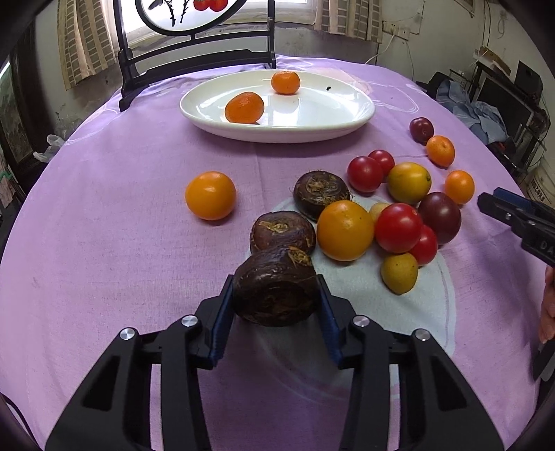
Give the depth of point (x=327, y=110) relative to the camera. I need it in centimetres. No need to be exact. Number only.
26
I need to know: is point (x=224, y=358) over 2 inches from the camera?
yes
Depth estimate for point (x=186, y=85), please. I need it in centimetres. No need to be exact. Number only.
34
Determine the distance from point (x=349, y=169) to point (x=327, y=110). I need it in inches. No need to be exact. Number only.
6
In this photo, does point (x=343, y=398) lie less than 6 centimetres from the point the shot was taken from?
no
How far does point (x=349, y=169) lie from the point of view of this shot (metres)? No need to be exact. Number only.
0.16
